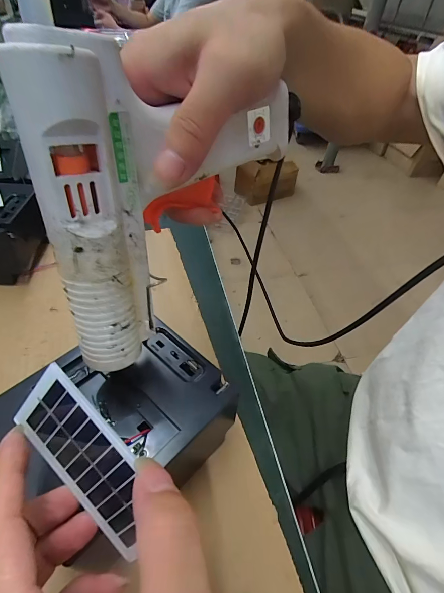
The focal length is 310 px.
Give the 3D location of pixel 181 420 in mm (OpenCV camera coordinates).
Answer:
(-28, 84, 209)

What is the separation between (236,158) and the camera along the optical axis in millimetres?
203

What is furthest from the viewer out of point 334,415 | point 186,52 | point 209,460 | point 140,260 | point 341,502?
point 334,415

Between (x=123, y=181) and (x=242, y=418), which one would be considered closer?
(x=123, y=181)

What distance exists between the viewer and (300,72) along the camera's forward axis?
231 mm

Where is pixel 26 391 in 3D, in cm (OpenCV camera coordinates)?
(-13.4, 6.5, 21.1)

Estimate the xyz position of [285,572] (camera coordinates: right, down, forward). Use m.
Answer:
(0.044, 0.190, 0.212)

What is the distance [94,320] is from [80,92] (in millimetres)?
110

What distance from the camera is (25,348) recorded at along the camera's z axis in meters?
0.319

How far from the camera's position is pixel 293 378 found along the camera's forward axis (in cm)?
51.4

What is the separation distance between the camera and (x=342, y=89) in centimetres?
27.4

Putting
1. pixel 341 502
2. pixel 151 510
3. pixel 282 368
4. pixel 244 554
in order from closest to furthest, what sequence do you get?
pixel 151 510
pixel 244 554
pixel 341 502
pixel 282 368

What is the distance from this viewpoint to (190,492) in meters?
0.242

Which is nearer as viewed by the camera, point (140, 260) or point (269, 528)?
point (140, 260)

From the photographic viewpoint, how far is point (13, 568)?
10.0 centimetres

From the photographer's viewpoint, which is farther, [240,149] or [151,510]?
[240,149]

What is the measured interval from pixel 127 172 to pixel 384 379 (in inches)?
14.52

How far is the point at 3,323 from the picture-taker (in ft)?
1.110

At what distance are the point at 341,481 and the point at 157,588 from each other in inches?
15.30

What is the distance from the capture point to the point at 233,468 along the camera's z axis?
0.259m

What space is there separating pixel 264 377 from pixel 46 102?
0.484 metres

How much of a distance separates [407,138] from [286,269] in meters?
1.221

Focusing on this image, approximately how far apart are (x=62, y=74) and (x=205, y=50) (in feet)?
0.219
